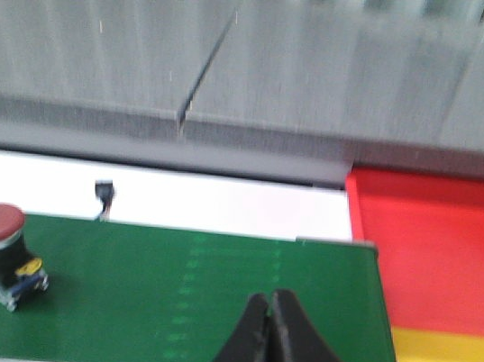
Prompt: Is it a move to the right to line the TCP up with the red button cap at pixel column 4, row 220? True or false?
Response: False.

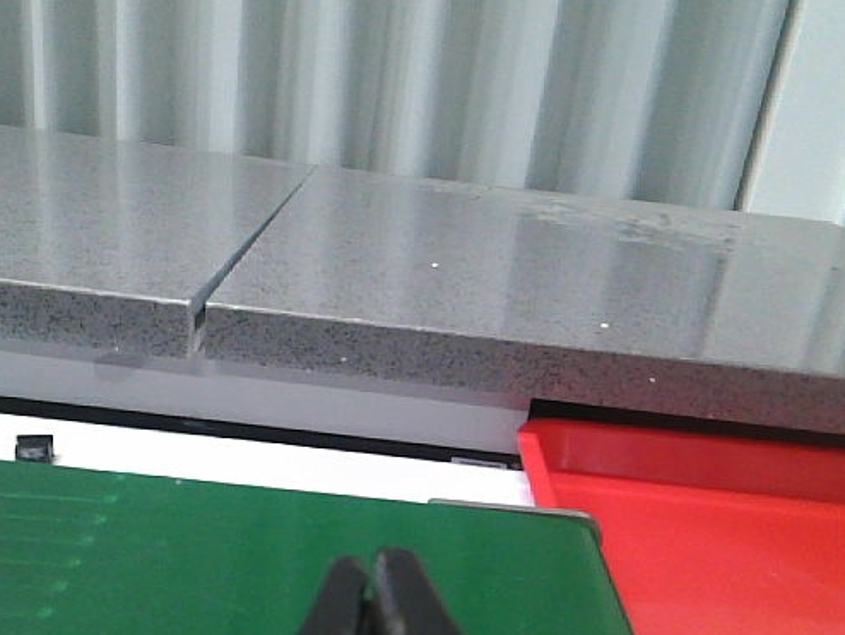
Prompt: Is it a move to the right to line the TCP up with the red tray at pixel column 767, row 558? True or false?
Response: True.

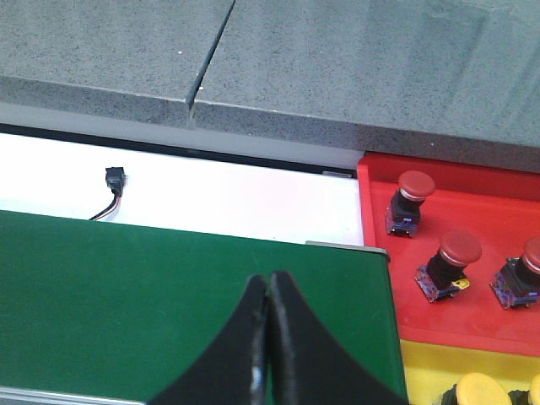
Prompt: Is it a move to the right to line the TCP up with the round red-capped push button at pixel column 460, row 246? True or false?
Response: True.

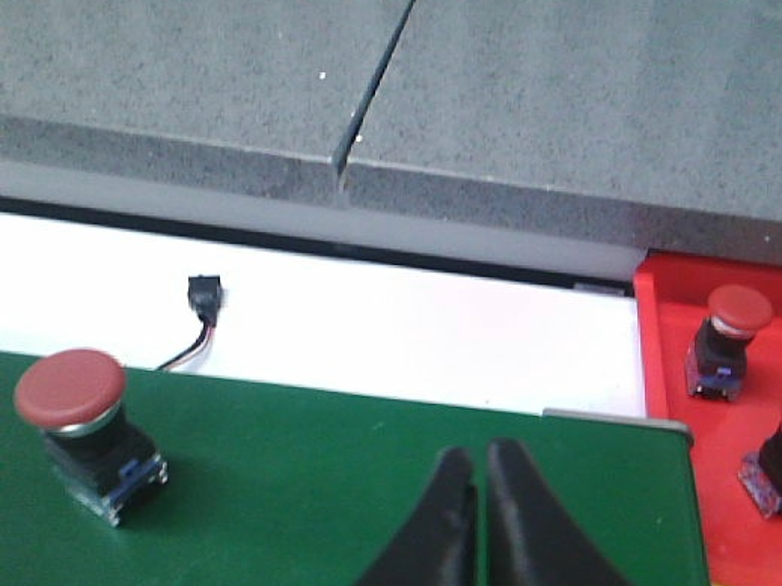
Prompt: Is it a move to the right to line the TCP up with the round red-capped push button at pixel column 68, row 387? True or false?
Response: False.

